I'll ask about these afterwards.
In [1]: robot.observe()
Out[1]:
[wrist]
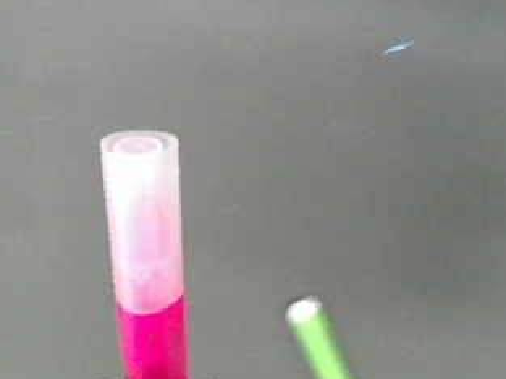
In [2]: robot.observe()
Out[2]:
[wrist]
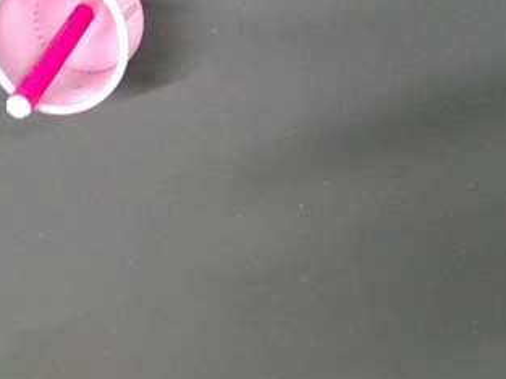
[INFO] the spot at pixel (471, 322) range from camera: 571 millimetres
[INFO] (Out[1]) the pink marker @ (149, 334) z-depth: 132 millimetres
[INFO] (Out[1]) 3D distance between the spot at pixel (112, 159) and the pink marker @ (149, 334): 40 millimetres
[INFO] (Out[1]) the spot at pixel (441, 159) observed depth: 340 millimetres
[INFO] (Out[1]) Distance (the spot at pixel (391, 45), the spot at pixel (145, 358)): 223 millimetres
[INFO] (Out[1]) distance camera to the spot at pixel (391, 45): 309 millimetres
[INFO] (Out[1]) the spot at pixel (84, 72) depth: 327 millimetres
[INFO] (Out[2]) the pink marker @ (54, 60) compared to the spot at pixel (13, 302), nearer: The pink marker @ (54, 60)
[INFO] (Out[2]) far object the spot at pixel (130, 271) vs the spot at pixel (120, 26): The spot at pixel (130, 271)
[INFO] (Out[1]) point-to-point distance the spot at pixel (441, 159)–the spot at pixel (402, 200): 31 millimetres
